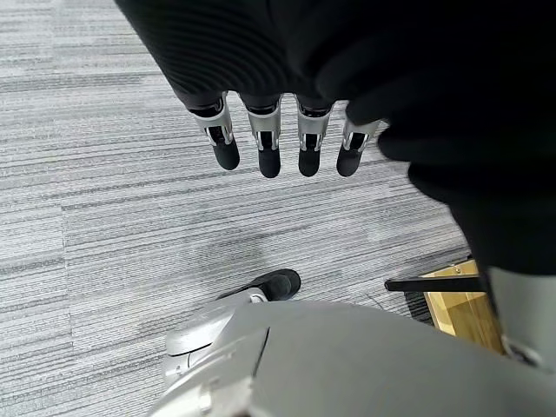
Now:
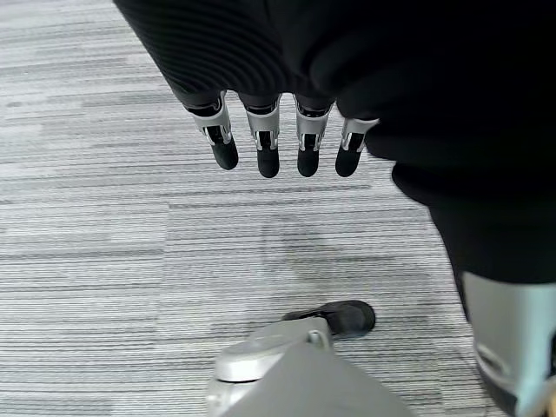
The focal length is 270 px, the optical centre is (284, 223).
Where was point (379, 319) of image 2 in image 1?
[303, 280]
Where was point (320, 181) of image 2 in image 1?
hidden
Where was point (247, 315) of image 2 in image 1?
[177, 307]
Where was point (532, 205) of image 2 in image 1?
on the gripper
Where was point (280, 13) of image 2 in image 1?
on the gripper
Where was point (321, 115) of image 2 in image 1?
on the gripper
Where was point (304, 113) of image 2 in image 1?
on the gripper
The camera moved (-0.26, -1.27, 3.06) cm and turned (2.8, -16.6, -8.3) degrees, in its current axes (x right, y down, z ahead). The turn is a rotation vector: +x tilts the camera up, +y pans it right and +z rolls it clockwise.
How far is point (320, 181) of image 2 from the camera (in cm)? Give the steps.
In image 1: hidden, so can't triangulate
Depth by eye ≈ 62.0 cm
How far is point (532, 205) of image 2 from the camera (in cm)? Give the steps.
In image 1: it moves with the camera, so can't triangulate
Depth by eye ≈ 6.5 cm
